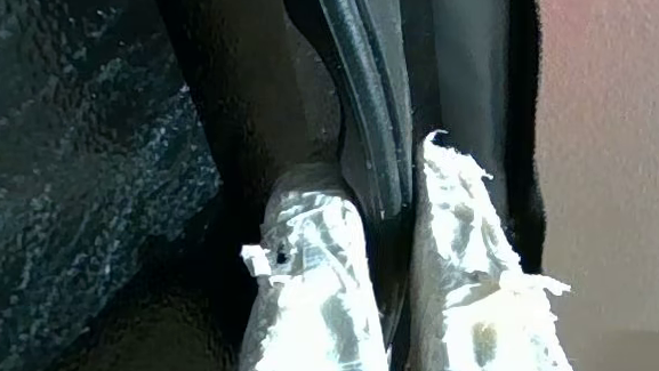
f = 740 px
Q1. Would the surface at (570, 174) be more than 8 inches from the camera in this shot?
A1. Yes.

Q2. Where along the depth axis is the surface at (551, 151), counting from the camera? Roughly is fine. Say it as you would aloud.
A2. Eighteen inches.

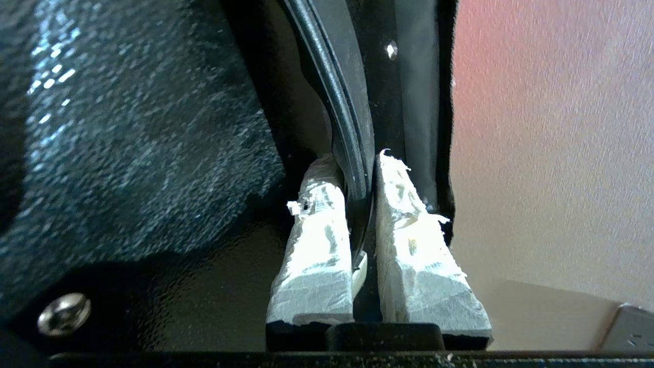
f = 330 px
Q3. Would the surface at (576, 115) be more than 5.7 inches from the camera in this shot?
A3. Yes.

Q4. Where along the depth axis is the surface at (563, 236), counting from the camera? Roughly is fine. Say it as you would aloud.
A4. Sixteen inches.

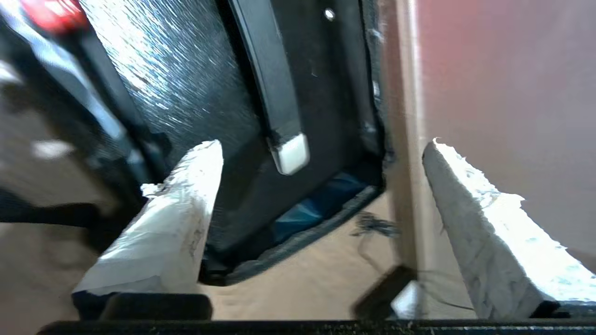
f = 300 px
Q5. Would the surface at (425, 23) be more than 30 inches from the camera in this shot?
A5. No.

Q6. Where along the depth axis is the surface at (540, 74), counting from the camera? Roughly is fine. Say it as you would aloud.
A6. Thirteen inches.

